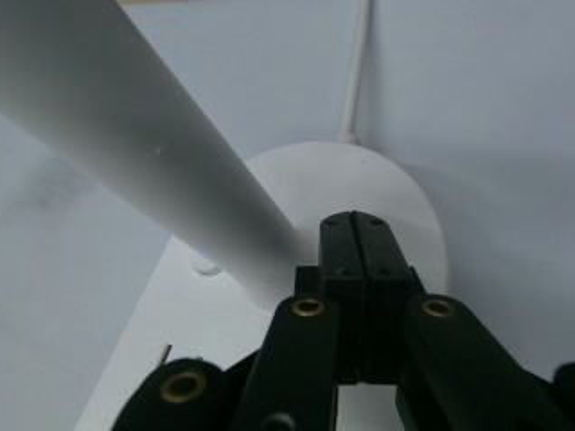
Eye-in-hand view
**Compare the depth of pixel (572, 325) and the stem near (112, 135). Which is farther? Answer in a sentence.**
Pixel (572, 325), it's more distant.

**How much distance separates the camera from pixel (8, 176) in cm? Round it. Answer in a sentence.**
It's about 27 centimetres away.

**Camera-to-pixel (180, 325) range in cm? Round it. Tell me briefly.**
Close to 13 centimetres.

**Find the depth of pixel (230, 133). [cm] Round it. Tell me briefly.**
21 centimetres from the camera.

